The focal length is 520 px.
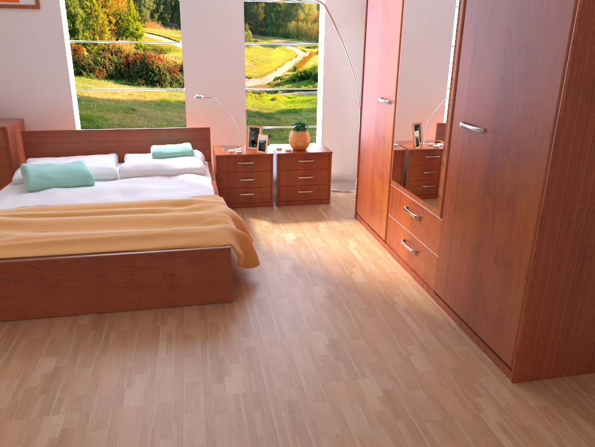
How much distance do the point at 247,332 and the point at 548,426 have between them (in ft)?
4.06

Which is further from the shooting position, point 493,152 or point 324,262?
point 324,262

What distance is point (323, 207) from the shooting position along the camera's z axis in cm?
407

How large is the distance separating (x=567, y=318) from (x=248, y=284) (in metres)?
1.53

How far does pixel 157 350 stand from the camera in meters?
2.18

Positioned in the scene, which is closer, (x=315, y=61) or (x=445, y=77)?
(x=445, y=77)

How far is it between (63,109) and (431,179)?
3106 millimetres

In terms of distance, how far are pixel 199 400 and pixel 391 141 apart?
6.17 ft

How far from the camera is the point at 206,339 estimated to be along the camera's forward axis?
226cm

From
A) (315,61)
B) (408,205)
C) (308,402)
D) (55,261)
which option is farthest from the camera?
(315,61)

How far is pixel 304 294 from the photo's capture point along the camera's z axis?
2.67m

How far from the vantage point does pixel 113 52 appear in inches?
235

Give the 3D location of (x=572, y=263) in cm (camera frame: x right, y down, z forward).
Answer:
(99, 14, 186)

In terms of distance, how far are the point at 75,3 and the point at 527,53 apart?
17.7ft

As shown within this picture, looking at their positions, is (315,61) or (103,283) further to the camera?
(315,61)

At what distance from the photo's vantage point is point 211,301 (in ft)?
8.40

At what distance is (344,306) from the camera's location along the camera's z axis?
256cm

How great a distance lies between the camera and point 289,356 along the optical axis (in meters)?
2.15

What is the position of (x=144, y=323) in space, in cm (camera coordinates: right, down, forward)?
(-71, 46, 238)

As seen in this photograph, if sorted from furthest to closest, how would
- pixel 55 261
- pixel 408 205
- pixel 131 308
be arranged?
pixel 408 205, pixel 131 308, pixel 55 261

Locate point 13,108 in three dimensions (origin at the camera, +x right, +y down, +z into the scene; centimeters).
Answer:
(-226, -91, 410)

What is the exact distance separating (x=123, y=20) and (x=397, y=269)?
4.68 m

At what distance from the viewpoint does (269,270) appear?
295cm
